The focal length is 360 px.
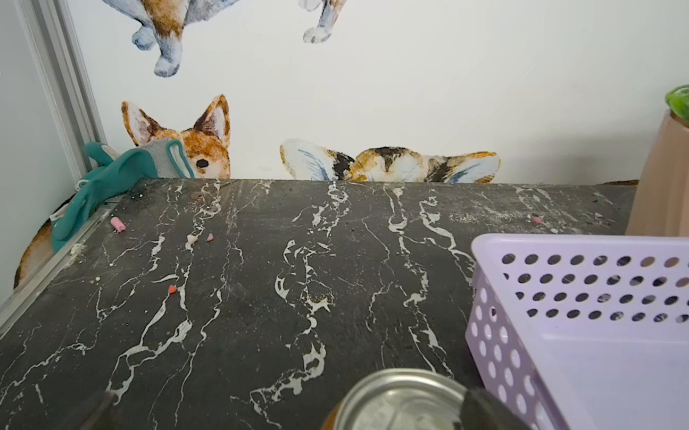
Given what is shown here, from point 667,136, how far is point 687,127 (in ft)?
0.043

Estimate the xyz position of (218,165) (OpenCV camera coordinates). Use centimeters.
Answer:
(-18.1, -6.6, 48.5)

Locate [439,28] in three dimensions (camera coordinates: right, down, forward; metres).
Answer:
(0.104, -0.199, 0.423)

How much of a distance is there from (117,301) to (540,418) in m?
0.302

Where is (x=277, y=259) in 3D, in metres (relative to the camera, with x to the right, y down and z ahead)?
(-0.067, 0.040, 0.343)

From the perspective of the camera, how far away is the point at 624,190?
496 mm

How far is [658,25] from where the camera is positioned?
441 mm

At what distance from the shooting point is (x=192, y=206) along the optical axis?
0.406 metres

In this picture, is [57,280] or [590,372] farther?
[57,280]

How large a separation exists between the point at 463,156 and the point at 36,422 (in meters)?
0.503

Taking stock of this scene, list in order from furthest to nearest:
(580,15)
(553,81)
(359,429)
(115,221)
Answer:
(553,81) → (580,15) → (115,221) → (359,429)

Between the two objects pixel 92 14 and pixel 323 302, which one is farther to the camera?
pixel 92 14

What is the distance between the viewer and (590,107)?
0.484 meters

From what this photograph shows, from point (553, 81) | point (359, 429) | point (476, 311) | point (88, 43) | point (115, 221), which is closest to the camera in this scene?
point (359, 429)

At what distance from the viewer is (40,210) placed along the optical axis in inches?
14.73

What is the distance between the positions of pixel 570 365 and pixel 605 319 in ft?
0.142

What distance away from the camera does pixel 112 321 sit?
26.6cm

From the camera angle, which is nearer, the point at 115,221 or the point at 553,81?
the point at 115,221

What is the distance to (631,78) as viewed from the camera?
1.539ft

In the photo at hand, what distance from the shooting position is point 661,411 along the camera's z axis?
0.253 m

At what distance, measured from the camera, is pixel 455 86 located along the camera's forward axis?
45.8cm

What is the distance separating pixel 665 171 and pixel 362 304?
266mm

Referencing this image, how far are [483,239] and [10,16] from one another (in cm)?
48.7
